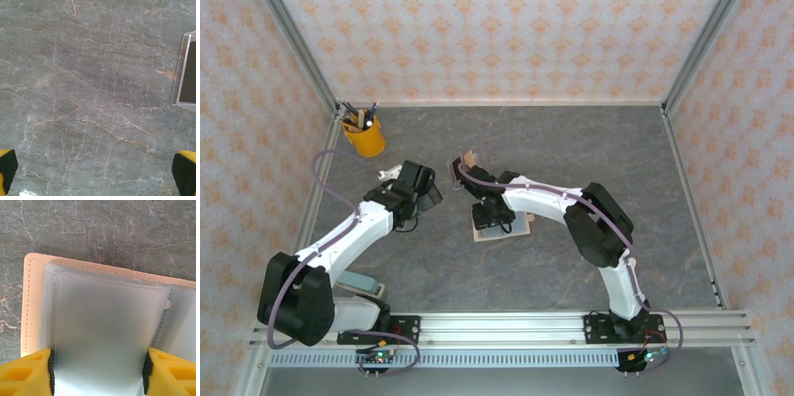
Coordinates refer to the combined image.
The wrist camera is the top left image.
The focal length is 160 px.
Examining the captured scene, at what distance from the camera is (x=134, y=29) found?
8.46 inches

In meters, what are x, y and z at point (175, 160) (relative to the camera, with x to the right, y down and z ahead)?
(0.044, 0.036, 0.092)

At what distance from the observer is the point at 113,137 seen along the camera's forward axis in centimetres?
19.4

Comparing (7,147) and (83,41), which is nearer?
(7,147)

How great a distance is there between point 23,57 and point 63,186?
0.154 m

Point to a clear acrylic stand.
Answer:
(192,102)

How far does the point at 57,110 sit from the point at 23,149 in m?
0.055

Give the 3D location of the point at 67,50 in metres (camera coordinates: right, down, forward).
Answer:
(-0.037, -0.058, 0.194)

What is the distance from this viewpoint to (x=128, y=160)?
195mm

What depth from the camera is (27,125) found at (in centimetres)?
17.6

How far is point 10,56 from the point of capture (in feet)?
0.590

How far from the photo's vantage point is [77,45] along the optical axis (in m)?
0.197

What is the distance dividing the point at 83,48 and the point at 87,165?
0.460ft

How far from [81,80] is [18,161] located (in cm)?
11.4

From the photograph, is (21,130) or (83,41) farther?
(83,41)

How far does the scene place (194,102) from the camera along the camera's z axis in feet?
0.638

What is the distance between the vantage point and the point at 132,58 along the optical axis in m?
0.210

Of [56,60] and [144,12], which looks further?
[144,12]

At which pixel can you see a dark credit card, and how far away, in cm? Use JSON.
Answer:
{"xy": [195, 69], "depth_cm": 20.7}
